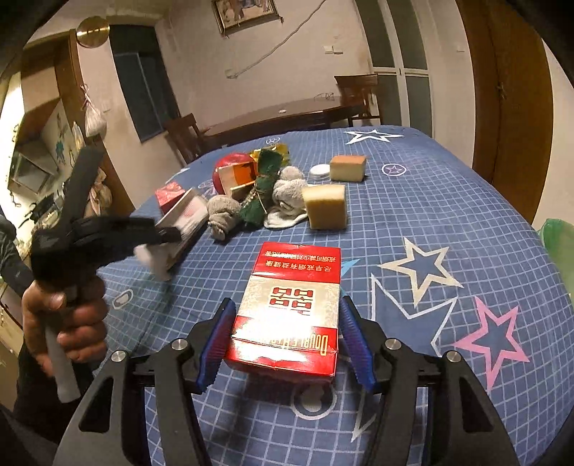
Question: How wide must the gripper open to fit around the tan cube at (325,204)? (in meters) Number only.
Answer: 0.039

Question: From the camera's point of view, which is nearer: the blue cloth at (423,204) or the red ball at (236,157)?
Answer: blue cloth

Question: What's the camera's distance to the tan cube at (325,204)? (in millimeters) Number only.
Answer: 210

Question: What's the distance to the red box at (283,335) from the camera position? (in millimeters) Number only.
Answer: 103

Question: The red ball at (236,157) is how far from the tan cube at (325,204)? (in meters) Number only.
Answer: 0.186

